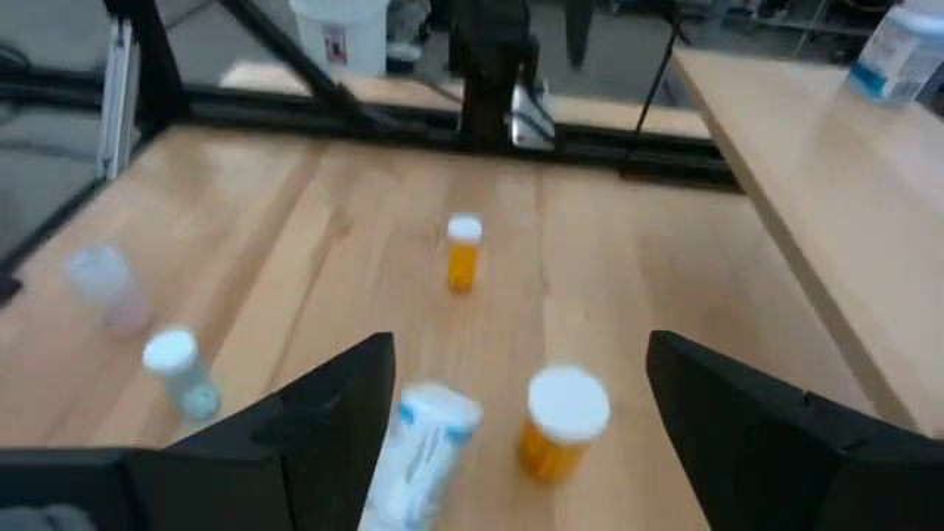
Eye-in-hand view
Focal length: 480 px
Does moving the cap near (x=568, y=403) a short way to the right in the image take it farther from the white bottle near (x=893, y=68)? no
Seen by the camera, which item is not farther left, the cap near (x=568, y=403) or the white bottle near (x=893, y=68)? the white bottle
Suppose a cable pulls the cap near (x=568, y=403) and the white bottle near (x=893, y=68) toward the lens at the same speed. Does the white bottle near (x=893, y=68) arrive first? no
